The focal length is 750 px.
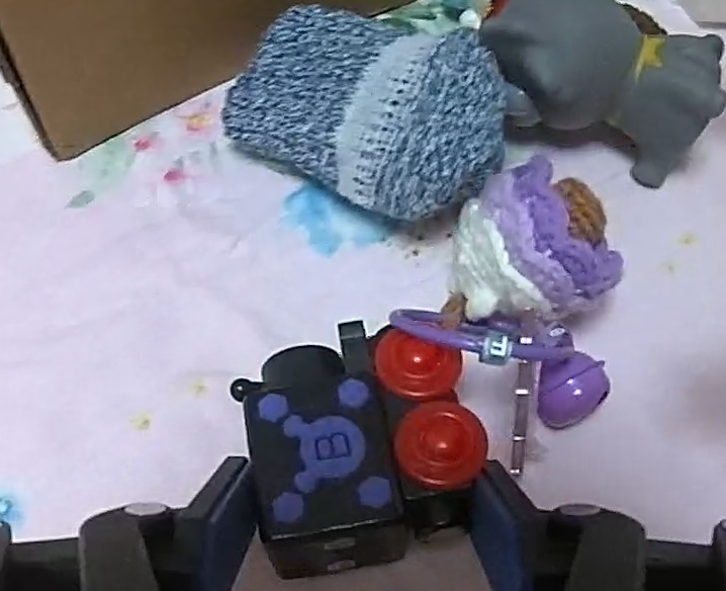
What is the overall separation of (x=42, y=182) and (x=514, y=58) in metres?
0.148

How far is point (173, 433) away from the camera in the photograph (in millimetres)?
180

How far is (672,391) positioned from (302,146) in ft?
0.390

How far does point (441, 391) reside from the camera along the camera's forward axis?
0.522 feet

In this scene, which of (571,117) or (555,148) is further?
(555,148)

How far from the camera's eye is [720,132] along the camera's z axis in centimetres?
23.6

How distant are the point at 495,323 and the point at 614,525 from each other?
3.22 inches

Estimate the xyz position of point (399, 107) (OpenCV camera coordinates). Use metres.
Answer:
(0.009, -0.048, 0.187)

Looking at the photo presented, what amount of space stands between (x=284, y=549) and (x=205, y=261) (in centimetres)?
9.4

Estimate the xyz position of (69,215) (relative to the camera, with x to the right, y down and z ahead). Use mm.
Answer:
(-89, -24, 215)

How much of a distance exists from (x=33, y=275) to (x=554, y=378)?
0.147 metres

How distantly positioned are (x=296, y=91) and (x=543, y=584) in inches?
5.77

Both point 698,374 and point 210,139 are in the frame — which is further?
point 210,139

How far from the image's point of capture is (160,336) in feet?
0.637

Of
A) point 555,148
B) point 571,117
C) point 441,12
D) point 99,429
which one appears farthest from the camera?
point 441,12

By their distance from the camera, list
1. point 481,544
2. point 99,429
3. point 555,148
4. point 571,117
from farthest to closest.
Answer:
point 555,148
point 571,117
point 99,429
point 481,544

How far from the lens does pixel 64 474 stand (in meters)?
0.174

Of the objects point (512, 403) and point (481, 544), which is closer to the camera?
point (481, 544)

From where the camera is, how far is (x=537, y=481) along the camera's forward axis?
0.174m

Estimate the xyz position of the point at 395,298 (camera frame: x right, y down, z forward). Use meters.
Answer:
(0.009, 0.001, 0.201)

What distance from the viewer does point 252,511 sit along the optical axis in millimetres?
141

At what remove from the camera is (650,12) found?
0.878 ft

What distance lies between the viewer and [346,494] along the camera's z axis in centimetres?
14.0
